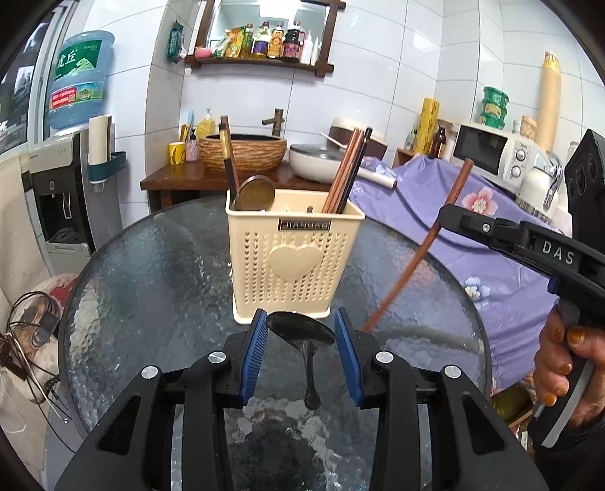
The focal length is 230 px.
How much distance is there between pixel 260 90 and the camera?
983 mm

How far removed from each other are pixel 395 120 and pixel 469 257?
3.173ft

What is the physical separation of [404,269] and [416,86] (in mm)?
1309

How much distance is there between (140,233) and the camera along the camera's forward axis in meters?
0.425

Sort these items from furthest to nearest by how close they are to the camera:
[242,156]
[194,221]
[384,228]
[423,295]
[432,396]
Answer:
[242,156] → [384,228] → [194,221] → [423,295] → [432,396]

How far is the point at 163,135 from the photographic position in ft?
2.767

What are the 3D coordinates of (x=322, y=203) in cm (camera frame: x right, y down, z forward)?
(2.6, -6.4, 29.2)

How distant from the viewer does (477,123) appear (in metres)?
0.791

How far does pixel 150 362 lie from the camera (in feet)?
0.680

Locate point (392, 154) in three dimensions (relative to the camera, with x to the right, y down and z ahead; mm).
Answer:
(564, -625, 1284)

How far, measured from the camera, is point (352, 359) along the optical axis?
82mm

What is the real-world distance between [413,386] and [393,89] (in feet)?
4.931

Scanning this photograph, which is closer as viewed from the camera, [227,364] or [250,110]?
[227,364]

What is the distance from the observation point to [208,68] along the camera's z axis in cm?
85.6

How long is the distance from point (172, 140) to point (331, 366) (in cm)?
122.2

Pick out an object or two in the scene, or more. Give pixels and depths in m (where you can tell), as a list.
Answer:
- white pan (318, 163): 0.829 m
- ladle (256, 193): 0.250 m
- purple flowered cloth (435, 212)
- water dispenser (57, 189)
- metal spoon (303, 333)
- basin (246, 150): 0.774 m

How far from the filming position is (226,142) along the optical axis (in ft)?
0.720

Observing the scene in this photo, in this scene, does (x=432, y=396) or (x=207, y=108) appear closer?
(x=432, y=396)
